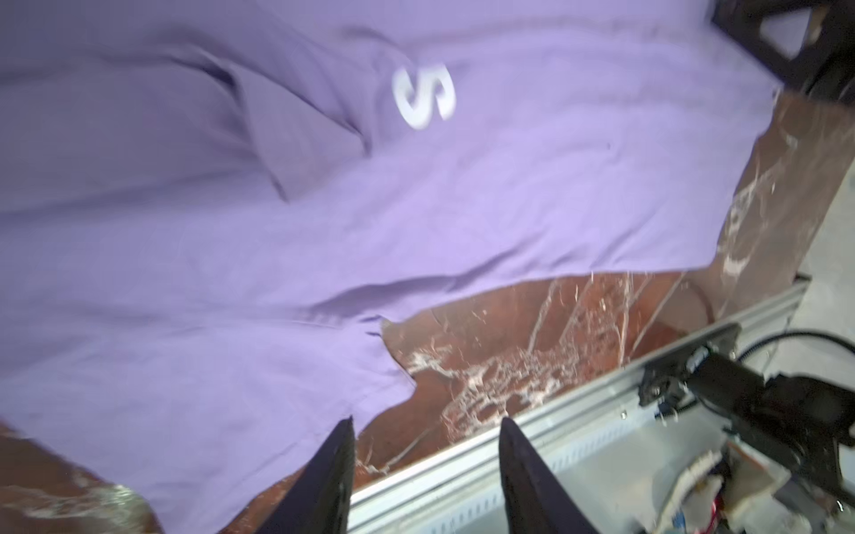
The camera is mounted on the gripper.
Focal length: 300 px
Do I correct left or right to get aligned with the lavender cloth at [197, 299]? left
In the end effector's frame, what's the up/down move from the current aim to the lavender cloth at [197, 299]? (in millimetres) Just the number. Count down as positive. -4
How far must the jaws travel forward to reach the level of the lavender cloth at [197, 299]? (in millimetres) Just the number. 70
